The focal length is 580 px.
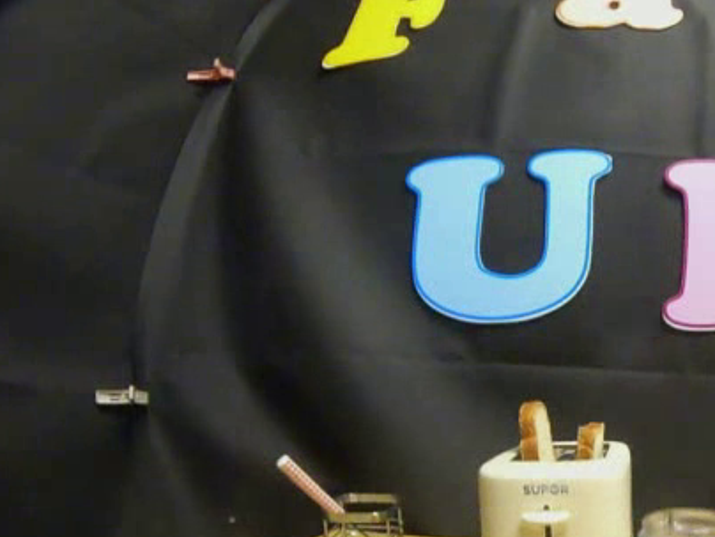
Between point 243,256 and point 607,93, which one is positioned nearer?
point 607,93

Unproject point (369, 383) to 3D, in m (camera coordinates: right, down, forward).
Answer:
(0.016, 0.189, 0.849)

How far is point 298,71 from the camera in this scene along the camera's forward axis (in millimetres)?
1135

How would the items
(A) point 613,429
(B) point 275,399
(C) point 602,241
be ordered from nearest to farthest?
(A) point 613,429
(C) point 602,241
(B) point 275,399

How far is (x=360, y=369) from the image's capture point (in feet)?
2.82

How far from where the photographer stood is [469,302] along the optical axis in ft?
2.74

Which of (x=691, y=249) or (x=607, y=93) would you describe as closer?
(x=691, y=249)

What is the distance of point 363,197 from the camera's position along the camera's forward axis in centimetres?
96.0

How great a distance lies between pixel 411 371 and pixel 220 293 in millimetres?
395

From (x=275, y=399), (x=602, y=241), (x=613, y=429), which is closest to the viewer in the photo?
(x=613, y=429)

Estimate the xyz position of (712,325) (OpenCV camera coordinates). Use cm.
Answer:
(48.3, 7.7, 68.7)

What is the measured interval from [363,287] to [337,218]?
0.484 ft

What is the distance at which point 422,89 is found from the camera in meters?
1.00

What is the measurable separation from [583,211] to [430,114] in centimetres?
33.9

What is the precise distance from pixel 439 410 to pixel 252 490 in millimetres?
357

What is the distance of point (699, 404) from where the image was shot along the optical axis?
658 mm

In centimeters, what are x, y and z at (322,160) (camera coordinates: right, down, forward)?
(-7.8, -21.3, 101.9)

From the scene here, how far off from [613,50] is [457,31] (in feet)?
0.96

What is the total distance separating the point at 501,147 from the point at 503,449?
0.53 m

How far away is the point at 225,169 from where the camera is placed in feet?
3.62

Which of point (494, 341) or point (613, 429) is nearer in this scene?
point (613, 429)

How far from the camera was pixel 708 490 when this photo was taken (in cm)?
61.6

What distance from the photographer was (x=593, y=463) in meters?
0.40
